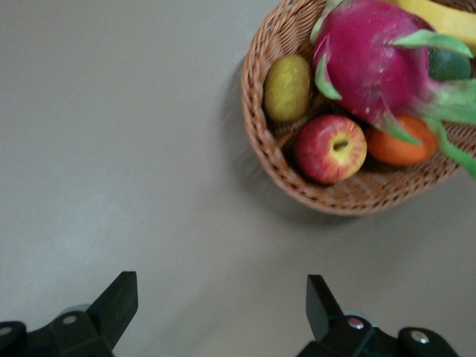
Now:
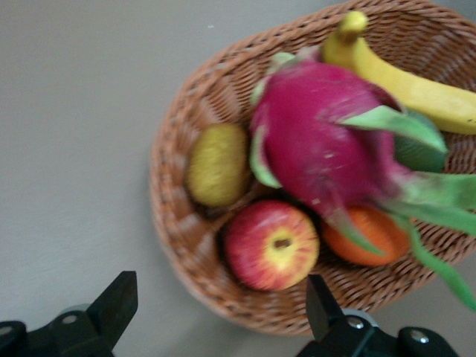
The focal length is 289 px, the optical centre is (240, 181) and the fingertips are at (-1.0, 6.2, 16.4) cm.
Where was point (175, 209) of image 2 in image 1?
[260, 121]
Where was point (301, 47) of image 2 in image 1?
out of view
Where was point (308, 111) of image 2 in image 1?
[364, 37]
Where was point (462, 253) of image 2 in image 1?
out of view
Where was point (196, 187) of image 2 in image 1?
[275, 105]
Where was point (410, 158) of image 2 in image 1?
[441, 77]
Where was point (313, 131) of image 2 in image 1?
[368, 52]
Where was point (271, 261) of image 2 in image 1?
[334, 157]
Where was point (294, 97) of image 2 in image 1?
[352, 26]
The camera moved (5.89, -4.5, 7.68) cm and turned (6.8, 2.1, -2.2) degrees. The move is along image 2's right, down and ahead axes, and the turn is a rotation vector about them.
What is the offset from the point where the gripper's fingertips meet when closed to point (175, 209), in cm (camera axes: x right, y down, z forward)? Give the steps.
Match in image 1: (260, 121)
Lens distortion: small
With the camera's turn undone = (260, 121) rotated by (-6.8, -2.1, 2.2) degrees = (251, 157)
Disparity in x = 251 - 175 = 76 px
Pixels from centre = 251 - 240 = 11 px
Depth = (focal length * move right - pixels from centre * move ahead) / disparity = (289 * 5.89 - 11 * 7.68) / 76 = (1702.21 - 84.48) / 76 = 1617.73 / 76 = 21.3 cm
Right of the camera = (x - centre x) * depth / focal length = (175 - 240) * 21.3 / 289 = -4.8 cm
Down from the camera = (y - centre y) * depth / focal length = (209 - 181) * 21.3 / 289 = 2.1 cm
From the fingertips = (right, down, depth) - fingertips = (-4.8, 2.1, 21.3) - (-1.0, 6.2, 16.4) = (-3.8, -4.1, 4.9) cm
Between the fingers? no
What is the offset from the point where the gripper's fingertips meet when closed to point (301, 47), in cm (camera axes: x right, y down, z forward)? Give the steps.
Match in image 1: out of view, so can't triangulate
Depth ≈ 24.5 cm
Right of the camera = (x - centre x) * depth / focal length = (301 - 240) * 24.5 / 289 = 5.2 cm
Down from the camera = (y - centre y) * depth / focal length = (47 - 181) * 24.5 / 289 = -11.4 cm
From the fingertips = (right, down, depth) - fingertips = (5.2, -11.4, 24.5) - (-1.0, 6.2, 16.4) = (6.2, -17.6, 8.1) cm
Between the fingers? no
